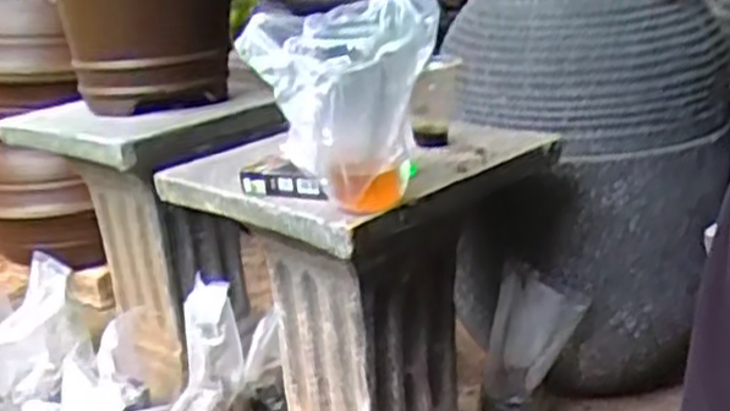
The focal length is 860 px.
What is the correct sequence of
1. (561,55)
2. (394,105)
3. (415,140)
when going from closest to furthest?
(394,105) → (415,140) → (561,55)

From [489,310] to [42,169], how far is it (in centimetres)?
85.5

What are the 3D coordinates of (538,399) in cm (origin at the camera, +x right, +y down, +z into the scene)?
(23.1, 25.8, 114.9)

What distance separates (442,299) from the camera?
1.033 m

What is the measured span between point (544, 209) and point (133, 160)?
0.535 metres

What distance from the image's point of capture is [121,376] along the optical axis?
1.171m

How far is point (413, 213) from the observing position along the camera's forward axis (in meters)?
0.808

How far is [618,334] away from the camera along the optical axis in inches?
45.87

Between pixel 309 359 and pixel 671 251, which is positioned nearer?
pixel 309 359

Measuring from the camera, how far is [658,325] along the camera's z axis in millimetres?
1186

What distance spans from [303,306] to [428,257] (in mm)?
153

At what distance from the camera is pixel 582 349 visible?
1.167m

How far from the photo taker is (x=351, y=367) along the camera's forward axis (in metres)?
0.951

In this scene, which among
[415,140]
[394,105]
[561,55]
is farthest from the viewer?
[561,55]

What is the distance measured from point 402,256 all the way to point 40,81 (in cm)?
97.1

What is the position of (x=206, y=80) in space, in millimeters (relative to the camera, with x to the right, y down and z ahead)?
(-237, -187, 1280)

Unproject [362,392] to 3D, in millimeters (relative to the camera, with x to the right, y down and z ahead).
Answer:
(-3, 207, 956)

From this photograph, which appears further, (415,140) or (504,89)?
(504,89)

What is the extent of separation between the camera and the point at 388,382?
975 millimetres

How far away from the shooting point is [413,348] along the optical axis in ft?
3.287

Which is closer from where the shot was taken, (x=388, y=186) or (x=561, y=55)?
(x=388, y=186)

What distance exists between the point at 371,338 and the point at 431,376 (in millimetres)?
142

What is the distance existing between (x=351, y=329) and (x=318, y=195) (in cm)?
17.7
